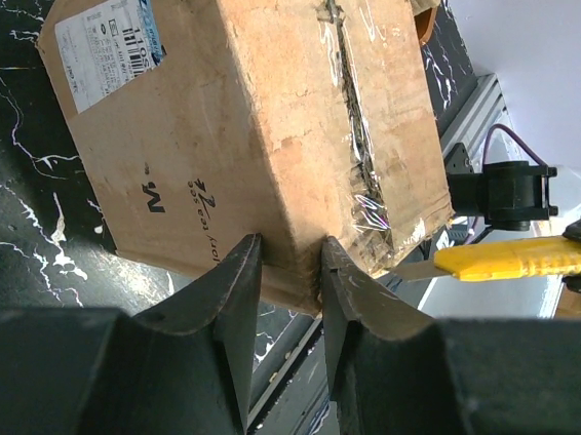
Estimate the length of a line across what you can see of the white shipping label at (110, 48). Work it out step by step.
True span ~ 3.5 cm
Edge pixels: (92, 8), (126, 82)
Apparent span = sqrt((126 - 92)**2 + (82 - 8)**2) = 81 px
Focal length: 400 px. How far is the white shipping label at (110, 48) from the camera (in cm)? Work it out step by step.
Depth = focal length * true span / apparent span = 400 * 3.5 / 81 = 17.3 cm
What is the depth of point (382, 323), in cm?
7.1
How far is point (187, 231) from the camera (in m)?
0.18
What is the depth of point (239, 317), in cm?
9.1
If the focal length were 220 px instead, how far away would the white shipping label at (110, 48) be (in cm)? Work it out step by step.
Depth = focal length * true span / apparent span = 220 * 3.5 / 81 = 9.5 cm
